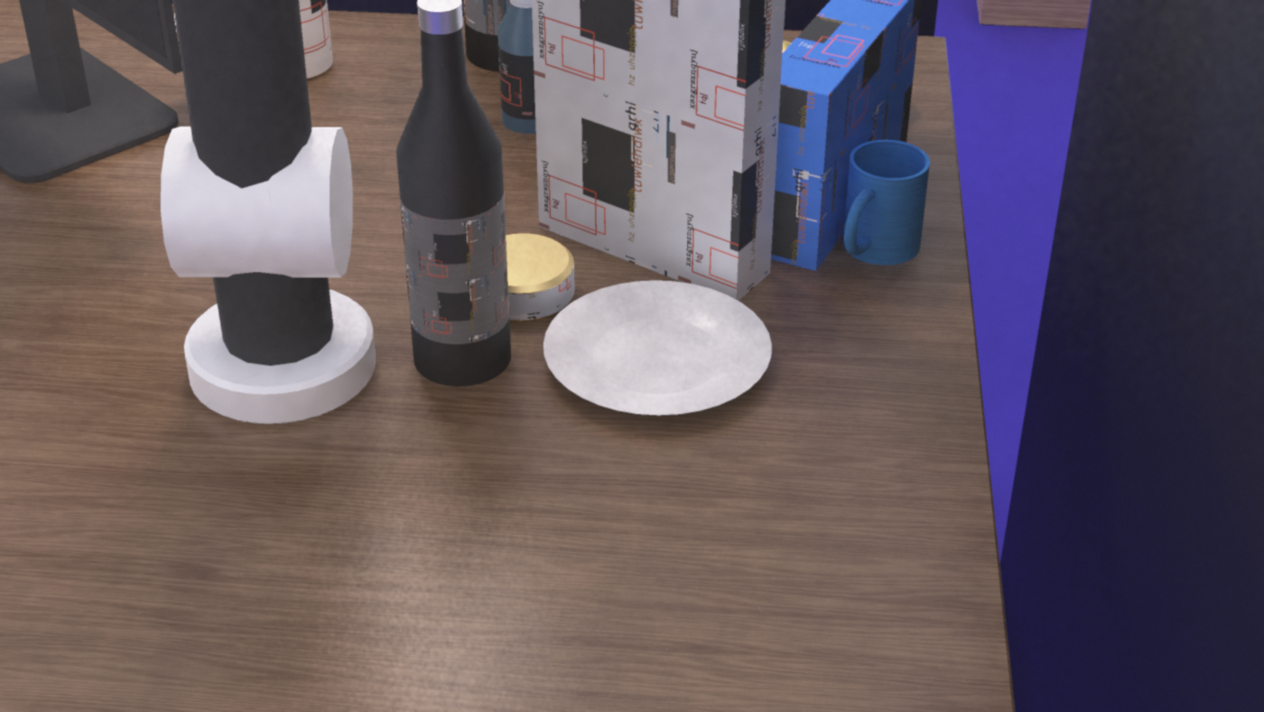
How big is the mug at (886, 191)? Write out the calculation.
Physical span ≈ 10.5 cm
Endpoints: (881, 264), (891, 140)
Span in the image = sqrt((891 - 881)^2 + (264 - 140)^2) = 124 px
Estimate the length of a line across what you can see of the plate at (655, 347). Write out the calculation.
Physical span ≈ 17.6 cm
Endpoints: (543, 347), (771, 347)
Span in the image = 771 - 543 = 228 px
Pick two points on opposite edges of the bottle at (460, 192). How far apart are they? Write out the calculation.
Physical span ≈ 7.4 cm
Endpoints: (400, 195), (503, 190)
Span in the image = sqrt((503 - 400)^2 + (195 - 190)^2) = 103 px
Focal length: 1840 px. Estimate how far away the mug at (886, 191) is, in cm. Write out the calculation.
Depth = focal length * physical span / span in the image = 1840 * 10.5 / 124 = 155.8 cm
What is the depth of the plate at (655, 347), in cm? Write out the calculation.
Depth = focal length * physical span / span in the image = 1840 * 17.6 / 228 = 142.0 cm
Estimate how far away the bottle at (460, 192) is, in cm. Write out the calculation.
Depth = focal length * physical span / span in the image = 1840 * 7.4 / 103 = 132.2 cm
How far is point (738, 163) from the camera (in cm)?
141.8
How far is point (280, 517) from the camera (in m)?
1.282
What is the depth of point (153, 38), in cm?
149.8
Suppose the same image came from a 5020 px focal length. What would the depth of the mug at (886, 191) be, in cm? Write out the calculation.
Depth = focal length * physical span / span in the image = 5020 * 10.5 / 124 = 425.1 cm
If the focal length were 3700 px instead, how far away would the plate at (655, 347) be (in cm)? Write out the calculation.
Depth = focal length * physical span / span in the image = 3700 * 17.6 / 228 = 285.6 cm
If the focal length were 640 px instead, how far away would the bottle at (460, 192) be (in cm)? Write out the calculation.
Depth = focal length * physical span / span in the image = 640 * 7.4 / 103 = 46.0 cm
